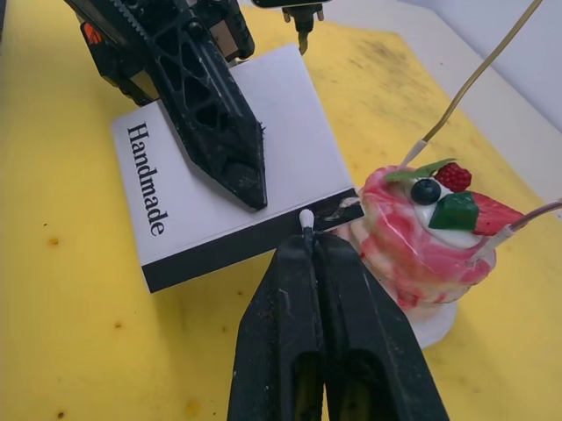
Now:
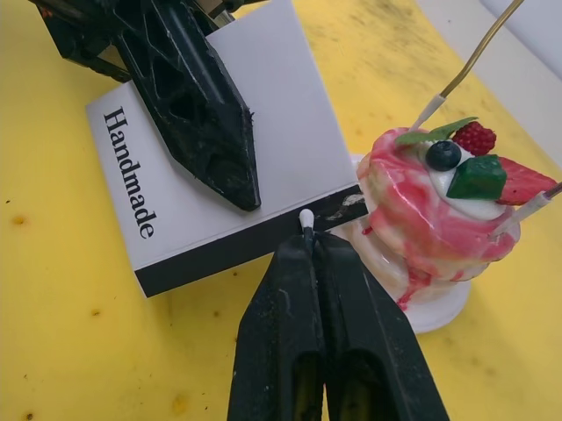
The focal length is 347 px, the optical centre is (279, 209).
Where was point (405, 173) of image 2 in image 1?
[393, 206]
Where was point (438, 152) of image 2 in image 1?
[421, 188]
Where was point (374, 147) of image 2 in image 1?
[367, 183]
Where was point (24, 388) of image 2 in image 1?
[56, 390]
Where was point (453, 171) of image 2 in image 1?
[434, 205]
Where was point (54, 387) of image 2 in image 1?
[82, 389]
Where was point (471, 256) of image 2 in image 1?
[452, 280]
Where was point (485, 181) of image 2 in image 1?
[461, 214]
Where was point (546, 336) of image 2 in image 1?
[529, 359]
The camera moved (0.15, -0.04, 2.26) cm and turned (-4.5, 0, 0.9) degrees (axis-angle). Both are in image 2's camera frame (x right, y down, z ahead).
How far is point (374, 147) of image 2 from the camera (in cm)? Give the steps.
Same point in image 1: (367, 183)
Lens distortion: small
Without the rotation = (367, 183) rotated by (4.5, 0, -0.9) degrees = (367, 154)
Shift in x = 367 - 374 = -7 px, too small to triangulate
Estimated depth ≈ 17.6 cm
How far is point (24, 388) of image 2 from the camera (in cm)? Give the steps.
Same point in image 1: (56, 390)
Lens distortion: small
Without the rotation = (56, 390) rotated by (4.5, 0, -0.9) degrees = (67, 360)
Shift in x = 67 - 24 = 43 px
Pixels from centre = 67 - 279 = -212 px
Depth = (focal length * move right - pixels from centre * move ahead) / shift = (347 * 0.15 - (-212) * 2.26) / 43 = (52.05 - (-479.12)) / 43 = 531.17 / 43 = 12.4 cm
